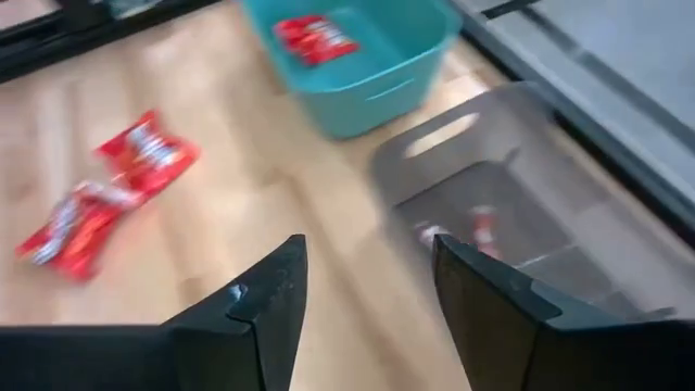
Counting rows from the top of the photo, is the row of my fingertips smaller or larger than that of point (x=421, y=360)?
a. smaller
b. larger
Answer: a. smaller
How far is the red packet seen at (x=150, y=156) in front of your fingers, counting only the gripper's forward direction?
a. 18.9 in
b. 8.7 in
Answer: b. 8.7 in
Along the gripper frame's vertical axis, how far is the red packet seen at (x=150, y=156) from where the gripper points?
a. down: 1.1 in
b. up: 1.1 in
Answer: a. down: 1.1 in
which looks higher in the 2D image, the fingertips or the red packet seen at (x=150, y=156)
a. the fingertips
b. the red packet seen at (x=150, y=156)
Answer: b. the red packet seen at (x=150, y=156)
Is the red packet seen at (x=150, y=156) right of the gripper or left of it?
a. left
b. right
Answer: a. left
